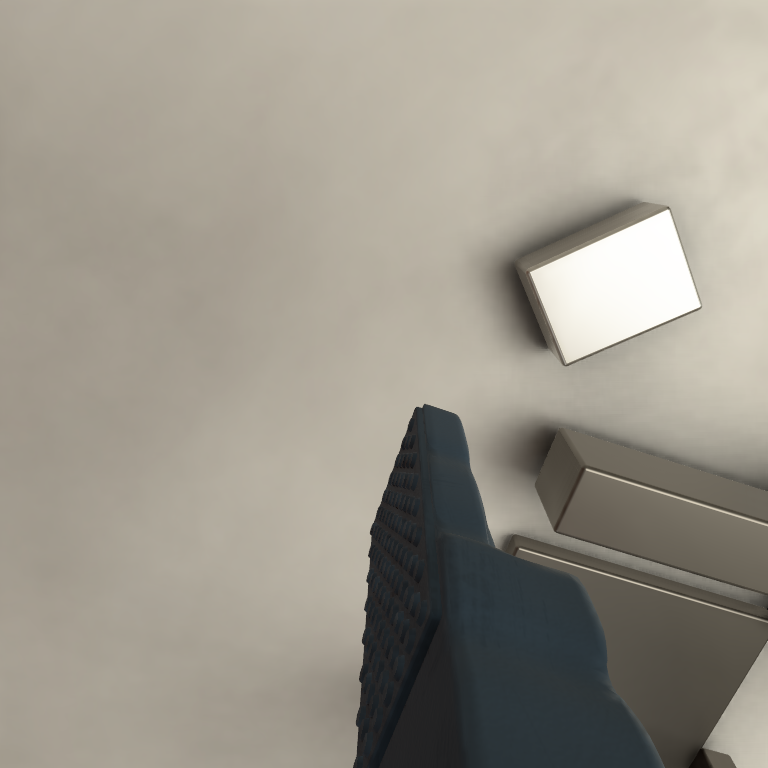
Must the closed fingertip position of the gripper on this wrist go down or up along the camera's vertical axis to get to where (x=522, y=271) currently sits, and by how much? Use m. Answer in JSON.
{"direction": "up", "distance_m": 0.064}

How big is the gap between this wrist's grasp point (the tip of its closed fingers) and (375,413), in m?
0.172

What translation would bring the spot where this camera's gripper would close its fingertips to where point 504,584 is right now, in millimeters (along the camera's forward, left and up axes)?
(-63, -13, -6)

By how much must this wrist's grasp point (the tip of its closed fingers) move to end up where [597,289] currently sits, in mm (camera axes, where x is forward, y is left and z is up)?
(124, -84, 55)

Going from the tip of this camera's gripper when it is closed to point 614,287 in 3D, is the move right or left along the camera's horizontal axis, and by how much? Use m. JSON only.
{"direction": "right", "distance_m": 0.090}

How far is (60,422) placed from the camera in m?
0.320

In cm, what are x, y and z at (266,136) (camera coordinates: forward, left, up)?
(27.8, 4.9, 10.2)

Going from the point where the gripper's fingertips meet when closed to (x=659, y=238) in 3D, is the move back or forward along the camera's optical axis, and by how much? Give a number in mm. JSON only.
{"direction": "forward", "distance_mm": 117}

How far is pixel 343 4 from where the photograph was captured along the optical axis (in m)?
0.262

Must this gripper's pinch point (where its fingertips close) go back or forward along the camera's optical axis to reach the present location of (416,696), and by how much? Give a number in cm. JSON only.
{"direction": "back", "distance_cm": 6.8}

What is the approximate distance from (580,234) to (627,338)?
1.86 inches

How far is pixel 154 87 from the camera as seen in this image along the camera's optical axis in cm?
27.2

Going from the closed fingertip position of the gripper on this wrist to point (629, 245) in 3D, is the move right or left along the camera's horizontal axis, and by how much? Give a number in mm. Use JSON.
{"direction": "right", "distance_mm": 94}

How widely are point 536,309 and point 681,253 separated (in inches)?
2.33

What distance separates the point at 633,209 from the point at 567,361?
0.224ft

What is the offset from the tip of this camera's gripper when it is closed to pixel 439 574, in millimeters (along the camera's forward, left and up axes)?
(-61, -6, -6)

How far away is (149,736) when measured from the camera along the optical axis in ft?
1.245

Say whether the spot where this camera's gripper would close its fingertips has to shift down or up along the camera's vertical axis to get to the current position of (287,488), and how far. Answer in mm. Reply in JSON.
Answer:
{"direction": "down", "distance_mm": 33}

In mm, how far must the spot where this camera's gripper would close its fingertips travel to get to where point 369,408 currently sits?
171

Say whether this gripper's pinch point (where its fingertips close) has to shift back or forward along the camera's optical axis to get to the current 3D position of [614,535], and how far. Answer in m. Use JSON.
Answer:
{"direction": "forward", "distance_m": 0.128}
